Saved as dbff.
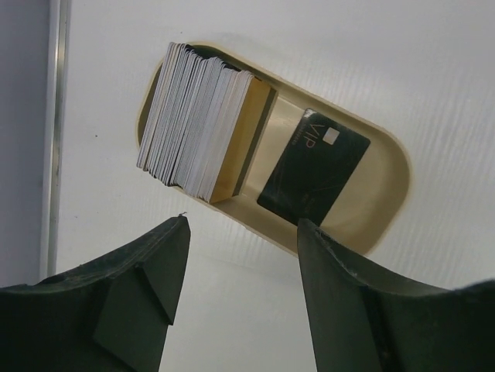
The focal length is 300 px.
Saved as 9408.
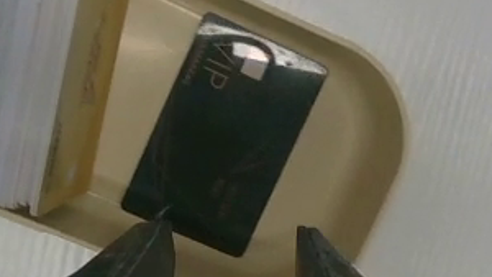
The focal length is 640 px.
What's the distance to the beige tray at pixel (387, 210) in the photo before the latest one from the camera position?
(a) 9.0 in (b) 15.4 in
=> a
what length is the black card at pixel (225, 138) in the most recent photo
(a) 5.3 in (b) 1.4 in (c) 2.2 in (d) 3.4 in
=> d
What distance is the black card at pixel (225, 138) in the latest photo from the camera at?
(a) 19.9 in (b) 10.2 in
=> b
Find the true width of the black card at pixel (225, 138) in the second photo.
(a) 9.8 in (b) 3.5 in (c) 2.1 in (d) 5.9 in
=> c
